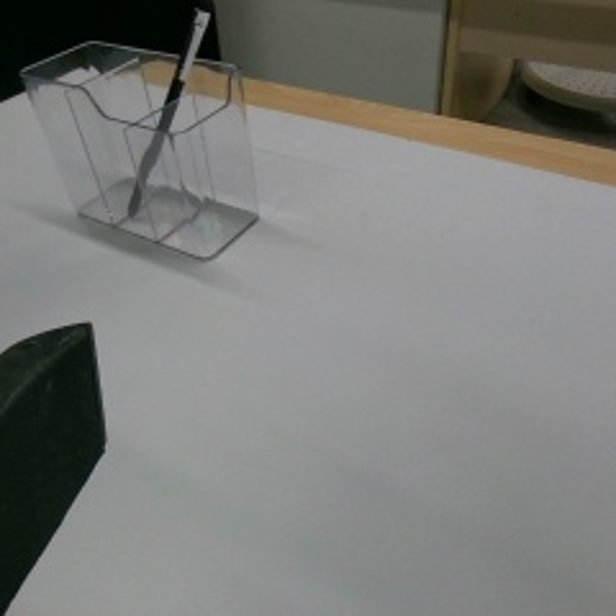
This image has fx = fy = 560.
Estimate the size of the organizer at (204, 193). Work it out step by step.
True span ≈ 15.2 cm
Opposite edges: (117, 45), (206, 261)
Span in the image = sqrt((206 - 117)^2 + (261 - 45)^2) = 234 px
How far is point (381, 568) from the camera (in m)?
0.206
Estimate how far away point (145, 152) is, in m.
0.310
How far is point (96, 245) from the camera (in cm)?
36.8
